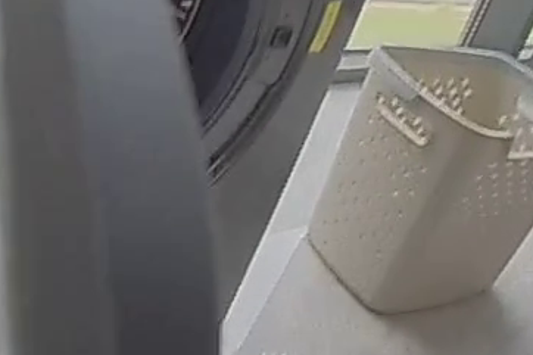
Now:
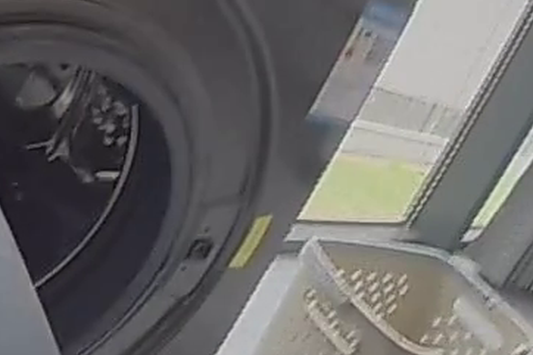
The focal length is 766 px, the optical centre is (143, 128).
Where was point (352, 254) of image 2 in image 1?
[416, 59]
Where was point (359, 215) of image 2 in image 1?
[416, 41]
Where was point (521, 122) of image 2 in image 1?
out of view
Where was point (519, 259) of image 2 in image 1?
out of view
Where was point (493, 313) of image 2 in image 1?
out of view
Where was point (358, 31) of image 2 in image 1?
out of view
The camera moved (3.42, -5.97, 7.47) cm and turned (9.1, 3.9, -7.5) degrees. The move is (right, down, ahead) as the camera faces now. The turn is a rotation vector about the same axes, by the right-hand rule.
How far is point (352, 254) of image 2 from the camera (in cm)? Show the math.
In image 1: (416, 59)
Lens distortion: too large to triangulate
Depth: about 114.2 cm
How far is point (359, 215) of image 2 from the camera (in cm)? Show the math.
In image 1: (416, 41)
Lens distortion: too large to triangulate
Depth: about 213.7 cm
